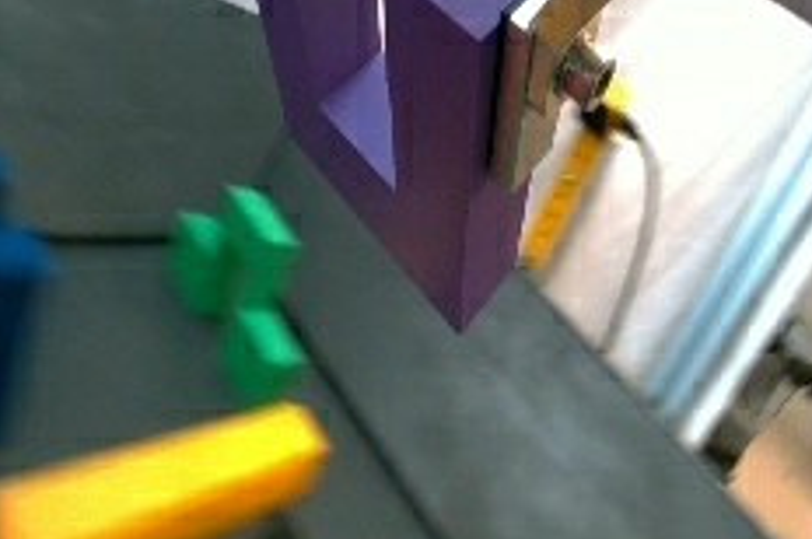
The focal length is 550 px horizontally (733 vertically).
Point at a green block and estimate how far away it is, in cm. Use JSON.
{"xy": [260, 358], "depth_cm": 44.6}
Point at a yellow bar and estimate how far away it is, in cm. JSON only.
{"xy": [64, 537], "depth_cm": 27.2}
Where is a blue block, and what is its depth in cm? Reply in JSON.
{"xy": [22, 260], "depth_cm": 29.1}
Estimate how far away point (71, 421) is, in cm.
36.1
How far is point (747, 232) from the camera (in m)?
0.52
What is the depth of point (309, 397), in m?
0.51
